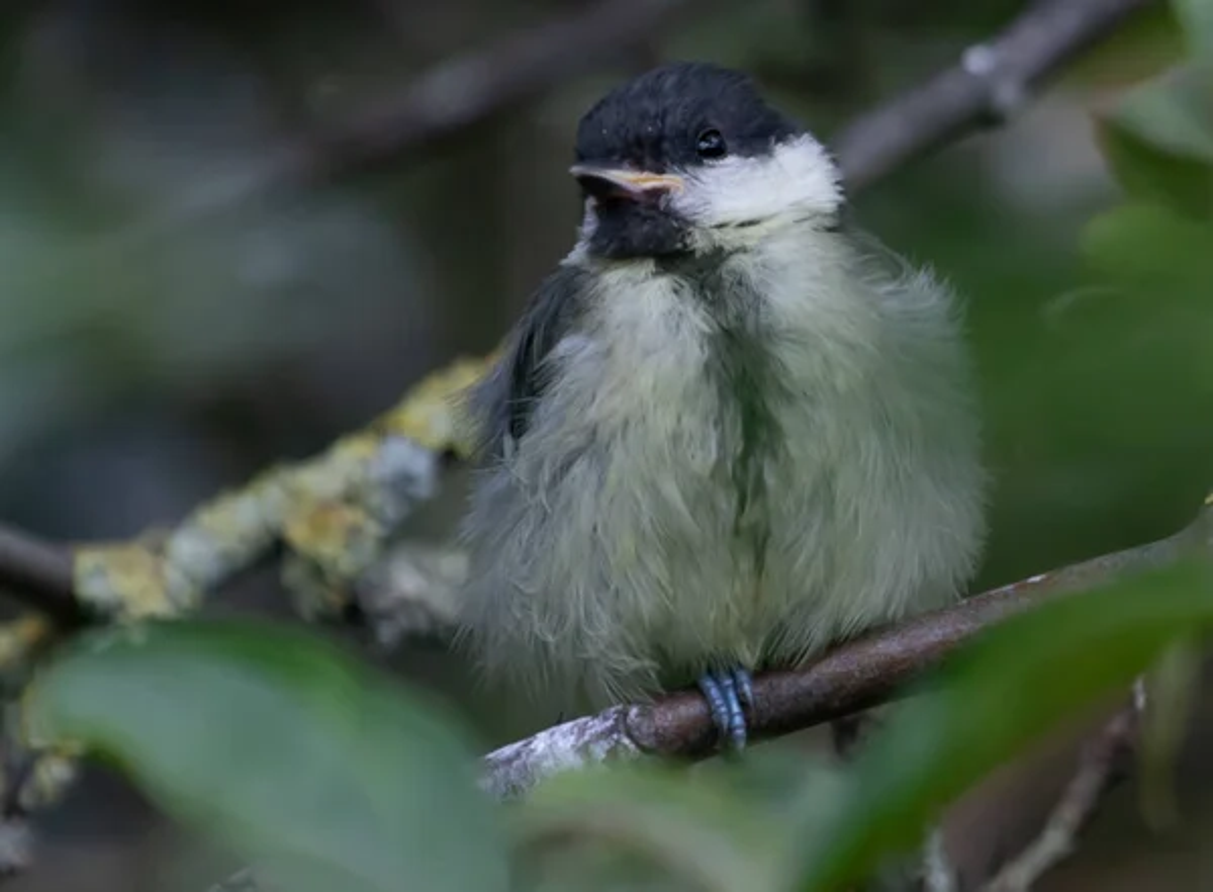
From where this photo was taken, how far away is the small bird at [712, 421], in millimeters?
295 mm
From where this photo was taken, how far away is point [848, 617], in millimeters?
301 mm
From where this photo was taken, how far away is point [7, 27], in millimeters?
420 mm
From where this photo was taken, how far away is point [977, 735], in millimeters?
170 mm
From where this photo was taken, how far away is point [29, 494], in millimeters?
421 mm
